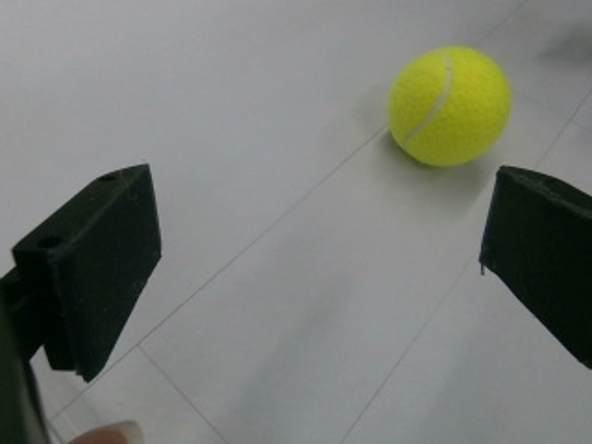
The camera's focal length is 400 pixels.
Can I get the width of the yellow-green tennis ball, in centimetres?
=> 6
